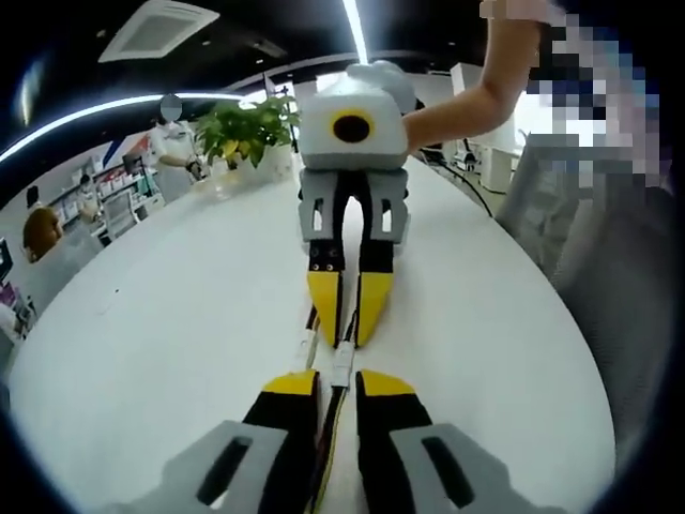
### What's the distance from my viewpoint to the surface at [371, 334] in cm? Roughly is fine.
roughly 15 cm

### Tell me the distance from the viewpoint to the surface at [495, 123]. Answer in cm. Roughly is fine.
roughly 23 cm

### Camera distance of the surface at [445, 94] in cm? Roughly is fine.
roughly 367 cm

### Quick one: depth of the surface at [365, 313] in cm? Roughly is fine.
roughly 14 cm

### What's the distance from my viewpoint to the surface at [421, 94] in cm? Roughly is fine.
roughly 380 cm

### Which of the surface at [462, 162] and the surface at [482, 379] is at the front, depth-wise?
the surface at [482, 379]

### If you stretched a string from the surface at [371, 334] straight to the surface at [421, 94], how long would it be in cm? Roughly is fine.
roughly 566 cm

